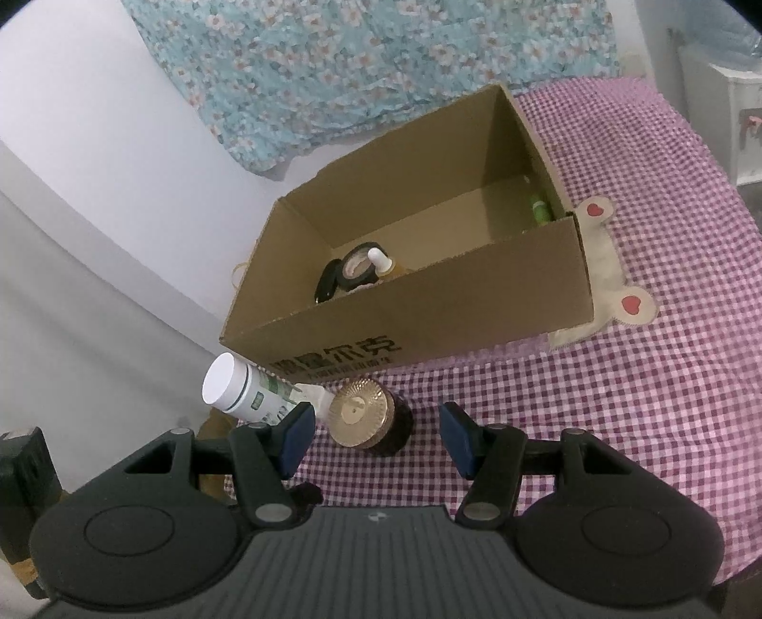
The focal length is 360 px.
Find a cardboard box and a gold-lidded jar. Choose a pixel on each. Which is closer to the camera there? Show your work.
Cardboard box: at (440, 190), depth ≈ 40.0 cm
Gold-lidded jar: at (369, 417), depth ≈ 25.0 cm
Depths: 25.0 < 40.0
Closer: gold-lidded jar
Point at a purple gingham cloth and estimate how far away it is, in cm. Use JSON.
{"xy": [670, 392], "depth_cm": 17.6}
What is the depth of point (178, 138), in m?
0.851
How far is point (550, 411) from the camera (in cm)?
22.6
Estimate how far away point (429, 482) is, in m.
0.250
